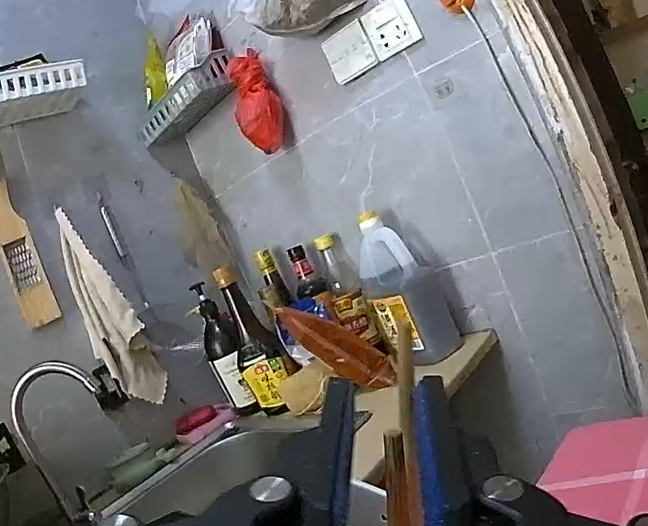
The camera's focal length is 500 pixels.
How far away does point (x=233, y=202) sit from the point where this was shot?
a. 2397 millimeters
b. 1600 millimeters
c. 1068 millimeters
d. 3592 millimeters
c
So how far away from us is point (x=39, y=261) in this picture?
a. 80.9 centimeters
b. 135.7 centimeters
a
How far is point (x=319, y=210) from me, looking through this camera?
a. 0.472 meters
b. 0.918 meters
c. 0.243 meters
b
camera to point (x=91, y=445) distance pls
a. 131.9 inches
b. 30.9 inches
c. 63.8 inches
b
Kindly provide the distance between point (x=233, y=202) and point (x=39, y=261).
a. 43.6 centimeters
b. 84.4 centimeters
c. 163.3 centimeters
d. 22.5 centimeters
a
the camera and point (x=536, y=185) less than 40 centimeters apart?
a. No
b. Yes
a
